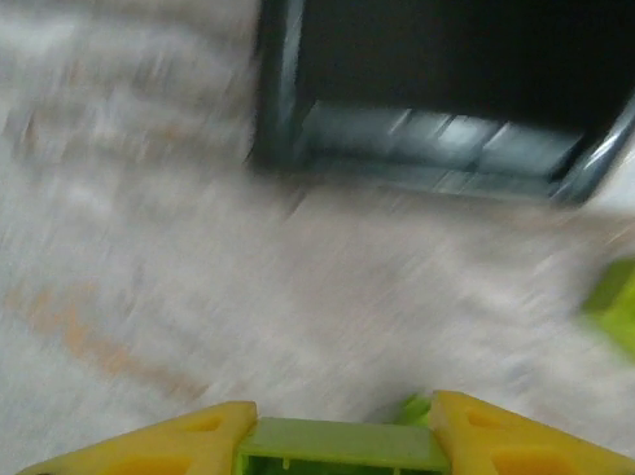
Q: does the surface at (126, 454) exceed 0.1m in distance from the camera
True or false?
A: false
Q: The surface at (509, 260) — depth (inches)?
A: 7.9in
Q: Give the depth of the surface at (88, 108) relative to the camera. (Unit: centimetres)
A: 18.0cm
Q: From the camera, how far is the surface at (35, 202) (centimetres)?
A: 17.2cm
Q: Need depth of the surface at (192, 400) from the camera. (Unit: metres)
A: 0.172m
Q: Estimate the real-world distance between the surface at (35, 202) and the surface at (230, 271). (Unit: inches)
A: 2.7in
